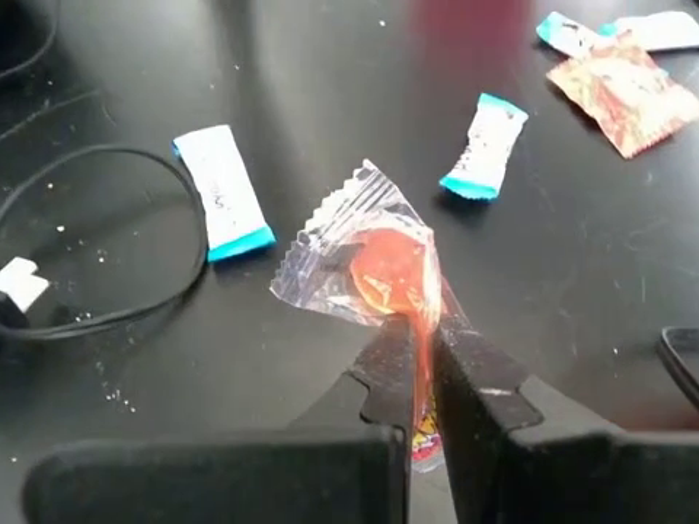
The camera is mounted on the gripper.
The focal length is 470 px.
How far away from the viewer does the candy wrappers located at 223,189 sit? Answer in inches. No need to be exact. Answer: 10 inches.
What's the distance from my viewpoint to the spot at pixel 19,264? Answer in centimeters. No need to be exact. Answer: 21 centimeters.
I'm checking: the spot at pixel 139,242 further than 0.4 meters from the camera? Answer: No.
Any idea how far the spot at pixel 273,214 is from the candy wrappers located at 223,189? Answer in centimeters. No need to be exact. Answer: 3 centimeters.
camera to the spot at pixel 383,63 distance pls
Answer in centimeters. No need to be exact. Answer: 32 centimeters.
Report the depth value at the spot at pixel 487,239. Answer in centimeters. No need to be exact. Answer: 26 centimeters.
